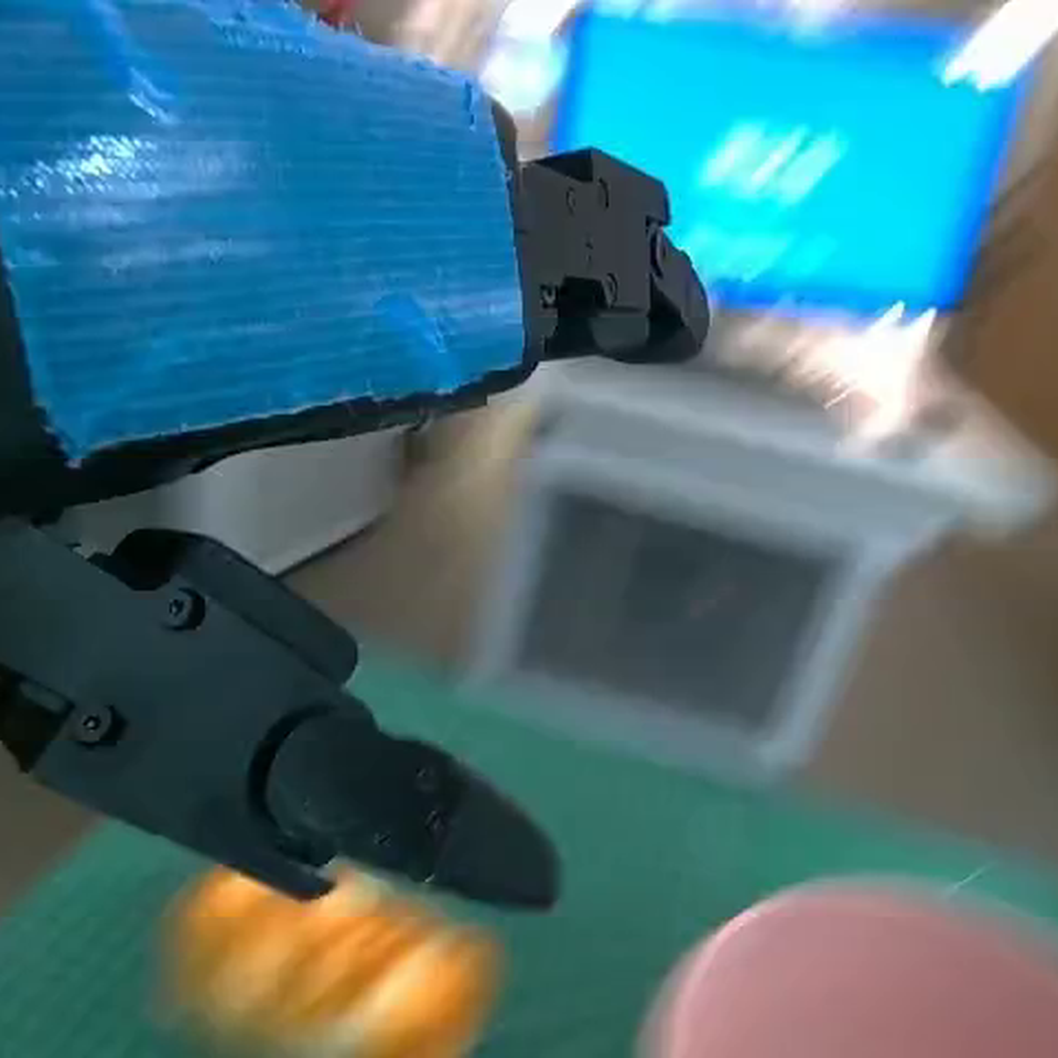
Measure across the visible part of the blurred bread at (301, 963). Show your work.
True size ≈ 12.6 cm
Edges: (162, 963), (501, 963)
Size in pixels = 501 − 162 = 339 px
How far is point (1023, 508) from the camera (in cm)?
107.1
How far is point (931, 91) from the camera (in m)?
1.010
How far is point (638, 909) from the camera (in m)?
0.382
